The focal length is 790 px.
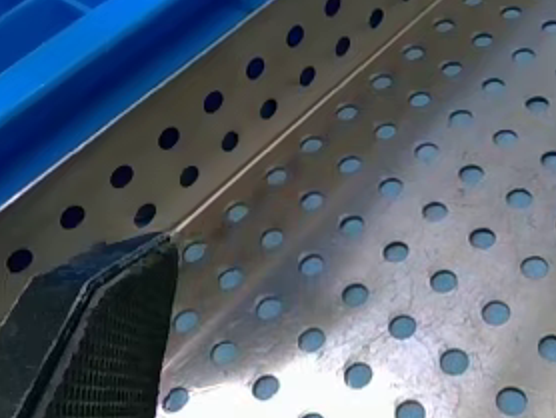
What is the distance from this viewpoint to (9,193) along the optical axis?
174 mm

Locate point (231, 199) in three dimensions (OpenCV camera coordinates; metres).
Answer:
(-0.012, -0.002, 0.213)

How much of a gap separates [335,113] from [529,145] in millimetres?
56

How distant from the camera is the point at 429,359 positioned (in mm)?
167

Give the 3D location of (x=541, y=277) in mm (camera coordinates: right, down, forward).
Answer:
(60, 16, 174)

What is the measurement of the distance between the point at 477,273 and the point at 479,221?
0.051ft

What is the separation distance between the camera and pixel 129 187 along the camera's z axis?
0.637 ft

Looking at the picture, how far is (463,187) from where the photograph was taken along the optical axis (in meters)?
0.19

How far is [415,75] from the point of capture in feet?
0.74

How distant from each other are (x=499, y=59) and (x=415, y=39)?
0.092 ft

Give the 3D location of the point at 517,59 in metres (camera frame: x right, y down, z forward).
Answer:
(0.070, -0.043, 0.223)

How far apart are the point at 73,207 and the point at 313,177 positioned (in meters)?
0.06

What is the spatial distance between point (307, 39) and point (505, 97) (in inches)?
2.24

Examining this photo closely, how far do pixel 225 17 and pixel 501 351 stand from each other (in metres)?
0.10

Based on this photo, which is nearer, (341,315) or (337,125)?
(341,315)

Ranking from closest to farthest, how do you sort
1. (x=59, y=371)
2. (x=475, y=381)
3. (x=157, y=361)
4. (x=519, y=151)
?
(x=59, y=371)
(x=157, y=361)
(x=475, y=381)
(x=519, y=151)

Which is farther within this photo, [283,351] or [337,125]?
[337,125]

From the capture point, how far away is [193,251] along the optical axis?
0.673ft

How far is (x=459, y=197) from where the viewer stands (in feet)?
0.63

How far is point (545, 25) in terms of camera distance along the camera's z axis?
22.8 cm

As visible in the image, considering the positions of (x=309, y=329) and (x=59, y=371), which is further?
(x=309, y=329)

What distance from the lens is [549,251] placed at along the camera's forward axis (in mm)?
176

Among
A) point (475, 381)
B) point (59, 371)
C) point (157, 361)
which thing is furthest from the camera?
point (475, 381)
